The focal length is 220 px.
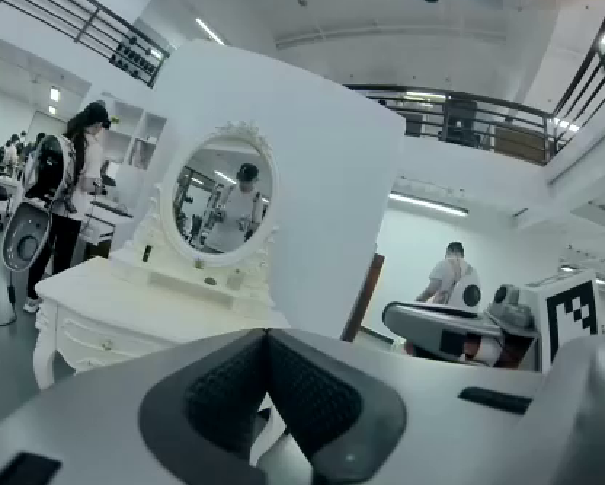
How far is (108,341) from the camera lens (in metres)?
0.486

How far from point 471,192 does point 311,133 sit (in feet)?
9.671

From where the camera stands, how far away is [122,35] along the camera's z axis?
2.001 meters

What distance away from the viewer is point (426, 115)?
106.74 inches

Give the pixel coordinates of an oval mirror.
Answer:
[223,198]

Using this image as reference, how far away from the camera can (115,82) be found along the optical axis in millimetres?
2195

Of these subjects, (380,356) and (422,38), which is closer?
(380,356)

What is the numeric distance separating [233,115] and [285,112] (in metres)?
0.513

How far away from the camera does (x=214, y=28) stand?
134.89 inches

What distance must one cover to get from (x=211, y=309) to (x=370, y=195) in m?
1.003

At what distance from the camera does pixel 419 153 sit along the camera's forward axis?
2.765 m

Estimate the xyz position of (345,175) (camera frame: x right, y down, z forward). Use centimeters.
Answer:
(26.1, -39.3, 126.5)

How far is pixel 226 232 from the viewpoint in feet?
3.307

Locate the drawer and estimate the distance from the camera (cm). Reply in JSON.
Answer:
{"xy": [99, 347], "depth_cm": 47.0}

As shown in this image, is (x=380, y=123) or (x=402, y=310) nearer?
(x=402, y=310)

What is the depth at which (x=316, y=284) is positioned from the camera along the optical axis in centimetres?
125.0

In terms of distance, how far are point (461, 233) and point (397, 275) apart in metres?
1.351

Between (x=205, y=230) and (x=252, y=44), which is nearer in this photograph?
(x=205, y=230)

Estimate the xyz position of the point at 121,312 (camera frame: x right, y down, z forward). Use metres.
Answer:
(-0.548, 0.233, 0.535)
